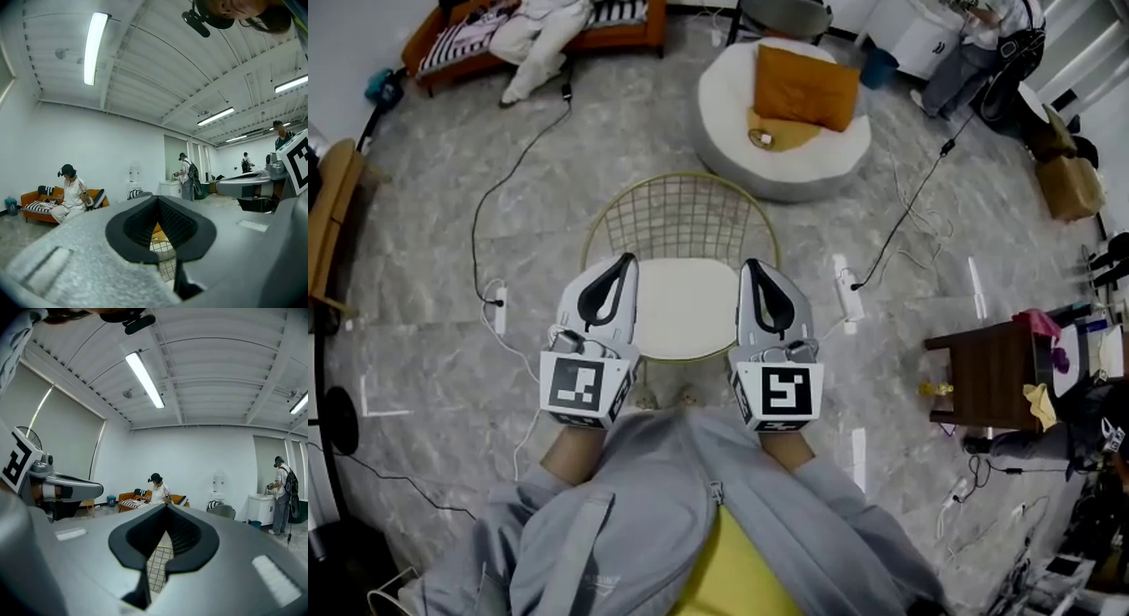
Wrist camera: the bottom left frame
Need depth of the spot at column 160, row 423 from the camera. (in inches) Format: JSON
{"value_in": 108.0}
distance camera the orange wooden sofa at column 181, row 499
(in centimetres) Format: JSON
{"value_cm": 189.5}
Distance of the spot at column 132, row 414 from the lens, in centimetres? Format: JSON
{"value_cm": 271.8}
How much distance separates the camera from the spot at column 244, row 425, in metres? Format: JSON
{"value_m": 1.589}
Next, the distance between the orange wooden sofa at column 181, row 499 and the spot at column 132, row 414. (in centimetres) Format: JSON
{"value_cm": 282.2}
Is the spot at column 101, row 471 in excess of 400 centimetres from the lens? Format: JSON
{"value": false}
